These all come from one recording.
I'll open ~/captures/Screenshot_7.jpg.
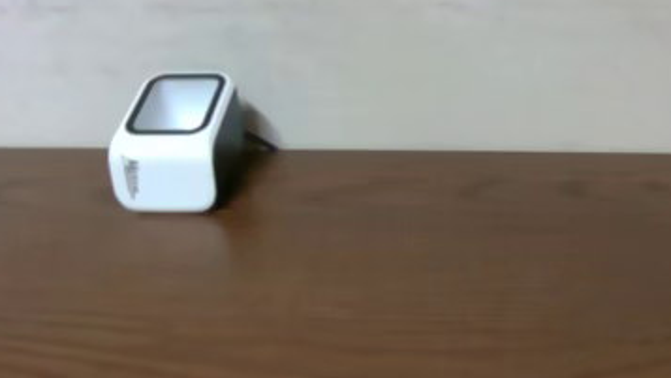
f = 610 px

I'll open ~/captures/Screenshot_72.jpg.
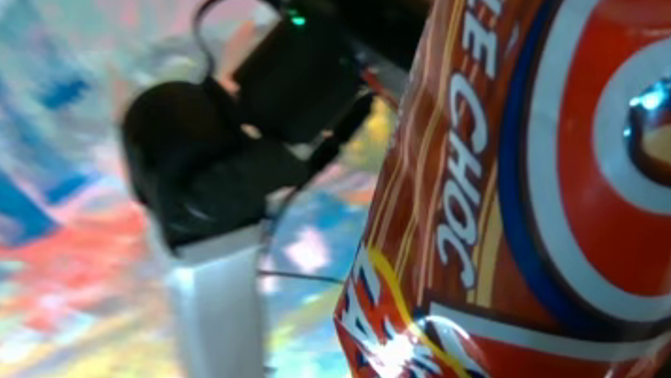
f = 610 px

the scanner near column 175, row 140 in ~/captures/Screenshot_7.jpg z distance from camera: 50.0 centimetres
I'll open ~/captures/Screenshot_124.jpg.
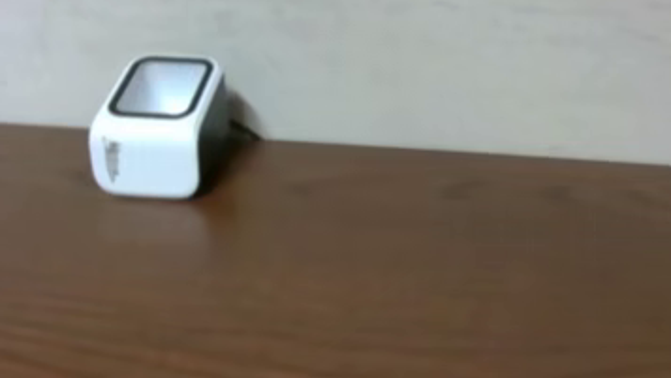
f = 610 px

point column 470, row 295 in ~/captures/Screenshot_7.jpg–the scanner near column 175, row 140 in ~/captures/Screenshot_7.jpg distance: 26.2 centimetres
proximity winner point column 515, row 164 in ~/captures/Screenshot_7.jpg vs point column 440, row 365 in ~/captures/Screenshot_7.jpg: point column 440, row 365 in ~/captures/Screenshot_7.jpg
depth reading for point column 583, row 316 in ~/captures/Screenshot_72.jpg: 5.8 centimetres
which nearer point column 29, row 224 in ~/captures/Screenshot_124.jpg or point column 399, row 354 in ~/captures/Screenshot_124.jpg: point column 399, row 354 in ~/captures/Screenshot_124.jpg
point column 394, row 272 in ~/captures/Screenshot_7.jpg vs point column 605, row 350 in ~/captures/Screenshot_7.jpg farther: point column 394, row 272 in ~/captures/Screenshot_7.jpg
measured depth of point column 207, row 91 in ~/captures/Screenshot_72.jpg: 37.2 centimetres
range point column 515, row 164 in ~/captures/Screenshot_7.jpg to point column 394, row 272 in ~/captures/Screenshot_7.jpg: 20.4 centimetres
